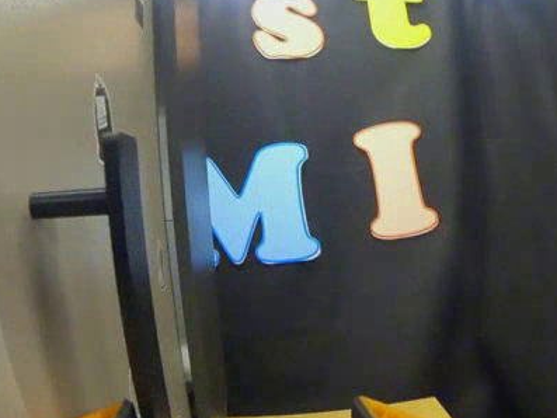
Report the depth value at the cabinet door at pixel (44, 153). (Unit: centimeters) About 14.3 cm.
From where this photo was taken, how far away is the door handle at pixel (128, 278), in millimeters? Its depth is about 124 mm.
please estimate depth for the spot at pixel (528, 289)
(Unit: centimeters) Close to 85.5 cm.
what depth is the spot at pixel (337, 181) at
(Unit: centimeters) 96.3 cm from the camera.
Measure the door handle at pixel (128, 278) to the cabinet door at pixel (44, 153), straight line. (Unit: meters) The distance is about 0.063 m.
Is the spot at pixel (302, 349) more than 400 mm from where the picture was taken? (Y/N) Y
